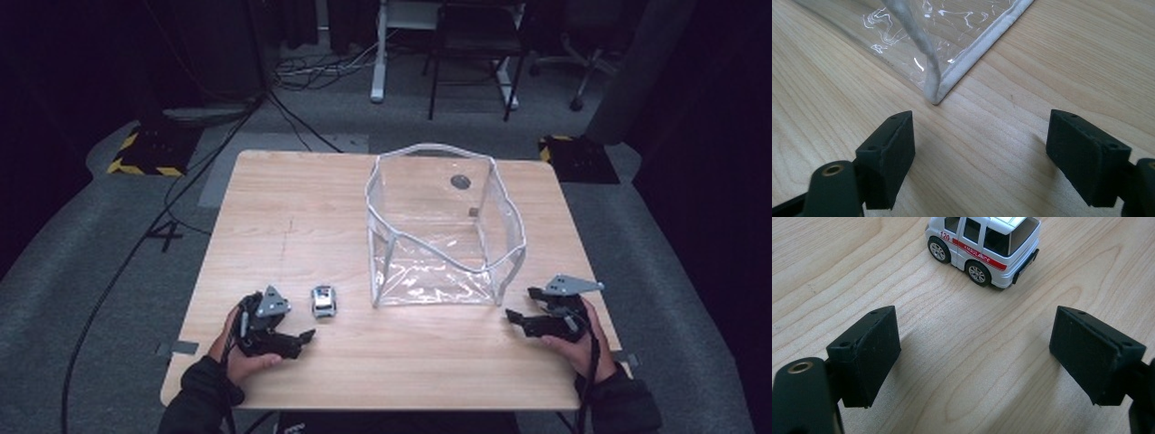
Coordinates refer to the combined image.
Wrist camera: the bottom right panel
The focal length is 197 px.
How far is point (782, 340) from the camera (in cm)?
10.4
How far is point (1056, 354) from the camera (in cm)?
9.6
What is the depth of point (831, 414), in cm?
4.6
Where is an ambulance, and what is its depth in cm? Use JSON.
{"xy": [983, 244], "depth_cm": 9.7}
